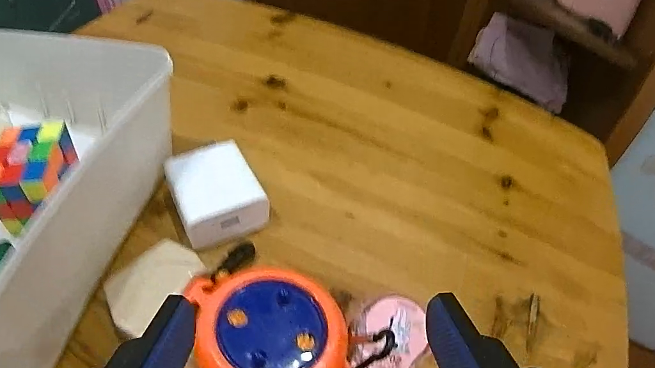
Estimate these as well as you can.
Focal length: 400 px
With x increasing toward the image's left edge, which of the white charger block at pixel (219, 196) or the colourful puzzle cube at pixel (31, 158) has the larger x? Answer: The colourful puzzle cube
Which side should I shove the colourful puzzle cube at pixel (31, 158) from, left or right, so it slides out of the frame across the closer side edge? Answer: Right
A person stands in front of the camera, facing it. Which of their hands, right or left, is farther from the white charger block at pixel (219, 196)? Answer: Left
